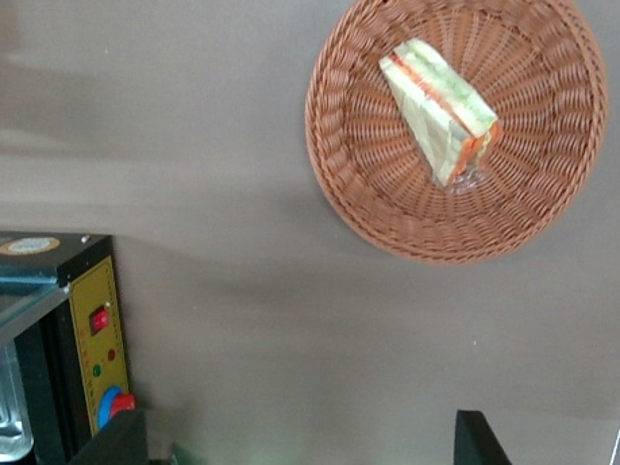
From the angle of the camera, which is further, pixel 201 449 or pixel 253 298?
pixel 201 449

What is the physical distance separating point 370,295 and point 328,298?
0.051 meters

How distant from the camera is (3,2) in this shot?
582mm

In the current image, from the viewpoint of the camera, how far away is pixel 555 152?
0.532 meters

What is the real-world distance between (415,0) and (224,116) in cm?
23.3

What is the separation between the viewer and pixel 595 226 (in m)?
0.573

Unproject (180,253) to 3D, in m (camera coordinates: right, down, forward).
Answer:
(-0.155, 0.026, 0.643)

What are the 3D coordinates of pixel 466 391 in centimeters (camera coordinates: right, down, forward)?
(20.1, 20.4, 65.2)

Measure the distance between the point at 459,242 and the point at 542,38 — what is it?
0.218 m

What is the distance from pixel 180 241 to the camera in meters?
0.639

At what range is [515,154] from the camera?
551 mm

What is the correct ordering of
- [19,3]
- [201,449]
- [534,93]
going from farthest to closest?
1. [201,449]
2. [19,3]
3. [534,93]

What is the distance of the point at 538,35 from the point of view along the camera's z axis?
20.01 inches

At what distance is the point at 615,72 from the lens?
0.527 metres

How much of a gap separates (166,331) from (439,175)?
1.290 ft

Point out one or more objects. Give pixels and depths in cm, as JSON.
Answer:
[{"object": "sandwich", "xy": [439, 112], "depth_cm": 46.0}]

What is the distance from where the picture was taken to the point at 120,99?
0.597 meters
